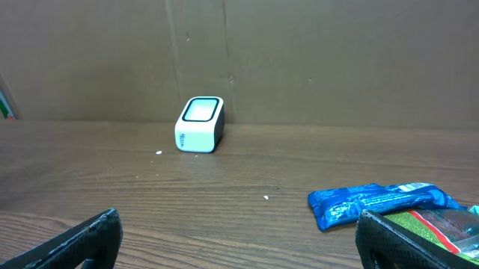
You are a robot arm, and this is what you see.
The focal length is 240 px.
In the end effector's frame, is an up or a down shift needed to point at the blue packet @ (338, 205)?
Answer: Down
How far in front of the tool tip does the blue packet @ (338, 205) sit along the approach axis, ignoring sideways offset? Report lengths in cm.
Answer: Around 18.0 centimeters
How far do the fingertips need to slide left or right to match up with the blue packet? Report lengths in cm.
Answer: Right 13.2 centimeters
